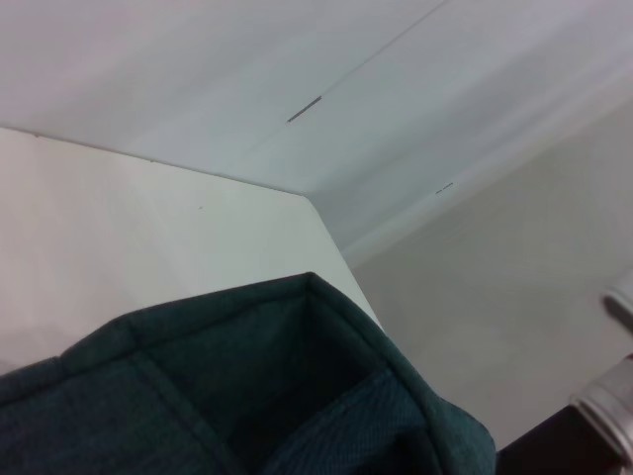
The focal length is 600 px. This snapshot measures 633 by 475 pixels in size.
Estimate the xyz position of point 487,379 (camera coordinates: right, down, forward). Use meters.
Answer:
(0.482, 0.379, 1.656)

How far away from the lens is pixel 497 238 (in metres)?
1.632

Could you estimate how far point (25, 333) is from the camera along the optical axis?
0.340 m

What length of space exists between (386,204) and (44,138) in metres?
0.840

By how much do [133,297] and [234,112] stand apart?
21.1cm

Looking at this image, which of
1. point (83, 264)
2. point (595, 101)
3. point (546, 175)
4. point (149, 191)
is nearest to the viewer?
point (83, 264)

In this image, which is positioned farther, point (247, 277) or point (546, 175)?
point (546, 175)

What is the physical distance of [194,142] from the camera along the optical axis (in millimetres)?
578

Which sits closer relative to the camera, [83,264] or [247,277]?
[83,264]

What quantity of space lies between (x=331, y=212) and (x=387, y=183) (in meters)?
0.111

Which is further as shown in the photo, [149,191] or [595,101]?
[595,101]

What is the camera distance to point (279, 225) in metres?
0.751

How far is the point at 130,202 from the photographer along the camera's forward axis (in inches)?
19.73

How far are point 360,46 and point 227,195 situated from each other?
0.714 ft

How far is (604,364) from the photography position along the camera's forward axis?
155.0 centimetres

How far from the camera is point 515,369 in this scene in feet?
5.342

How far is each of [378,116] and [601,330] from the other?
43.62 inches

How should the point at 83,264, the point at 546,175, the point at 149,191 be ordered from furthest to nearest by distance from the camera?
1. the point at 546,175
2. the point at 149,191
3. the point at 83,264

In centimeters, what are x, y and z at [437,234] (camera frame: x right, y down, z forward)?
(35.6, -1.9, 168.7)

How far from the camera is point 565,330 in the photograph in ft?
5.192

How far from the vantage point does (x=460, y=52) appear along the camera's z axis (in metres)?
0.694

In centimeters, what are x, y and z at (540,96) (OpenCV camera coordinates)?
(39.1, -24.5, 103.3)

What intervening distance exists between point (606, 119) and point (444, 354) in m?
0.745
